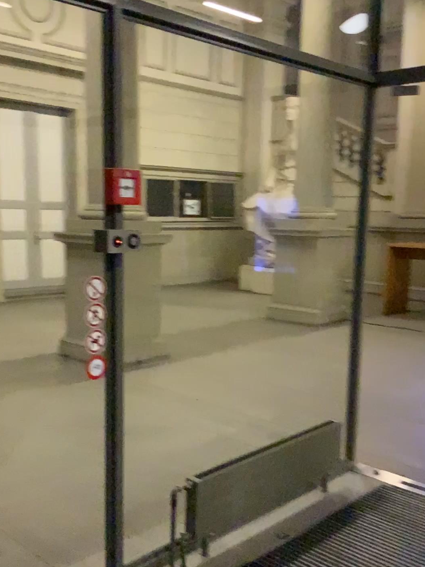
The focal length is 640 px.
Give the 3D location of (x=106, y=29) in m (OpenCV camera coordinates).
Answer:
(-0.39, -0.94, 2.39)

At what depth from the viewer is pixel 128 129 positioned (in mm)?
2506

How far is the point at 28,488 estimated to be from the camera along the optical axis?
3.53 m

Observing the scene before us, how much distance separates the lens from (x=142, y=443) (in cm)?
426

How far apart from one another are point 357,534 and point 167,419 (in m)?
1.91

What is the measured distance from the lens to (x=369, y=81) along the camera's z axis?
12.1ft

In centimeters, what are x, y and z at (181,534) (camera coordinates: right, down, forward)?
(-13, 110, 279)

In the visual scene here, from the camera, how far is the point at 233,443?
4.53m

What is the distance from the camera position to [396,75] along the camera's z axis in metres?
3.68

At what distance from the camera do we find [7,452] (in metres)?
4.05

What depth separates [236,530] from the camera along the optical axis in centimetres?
306

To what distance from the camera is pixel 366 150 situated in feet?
12.4

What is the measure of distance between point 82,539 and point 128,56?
2164 millimetres

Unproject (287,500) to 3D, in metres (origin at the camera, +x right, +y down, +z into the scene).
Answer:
(0.40, 1.17, 3.41)

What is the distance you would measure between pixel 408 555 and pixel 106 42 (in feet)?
8.51
